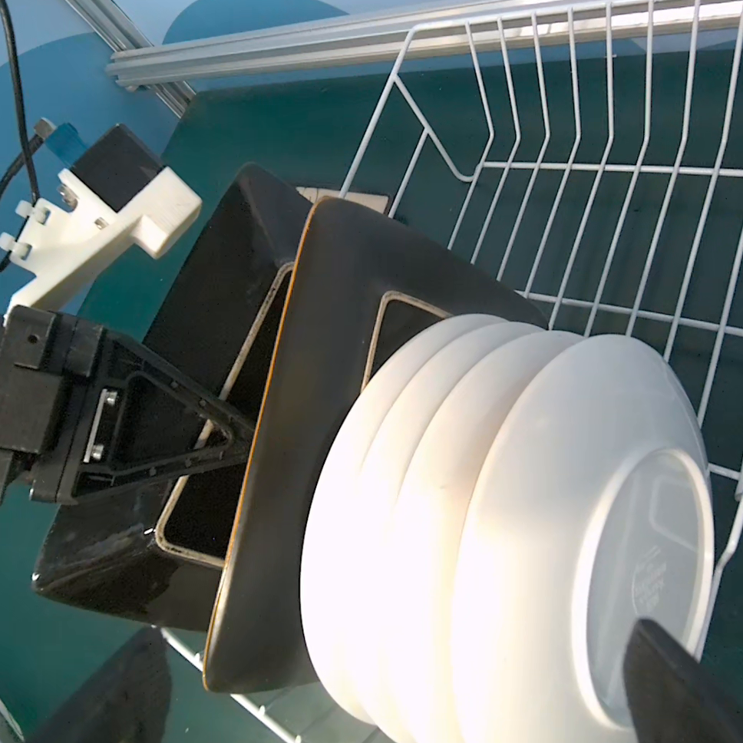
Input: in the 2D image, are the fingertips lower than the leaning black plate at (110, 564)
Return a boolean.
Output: true
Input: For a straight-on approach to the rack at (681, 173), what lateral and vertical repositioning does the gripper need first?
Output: right 21.5 cm / up 3.6 cm
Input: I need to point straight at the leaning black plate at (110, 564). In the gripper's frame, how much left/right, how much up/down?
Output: left 12.6 cm / down 9.4 cm
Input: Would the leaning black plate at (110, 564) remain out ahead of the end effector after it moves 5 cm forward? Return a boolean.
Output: true
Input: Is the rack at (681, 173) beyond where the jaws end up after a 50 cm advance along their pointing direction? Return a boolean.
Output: false
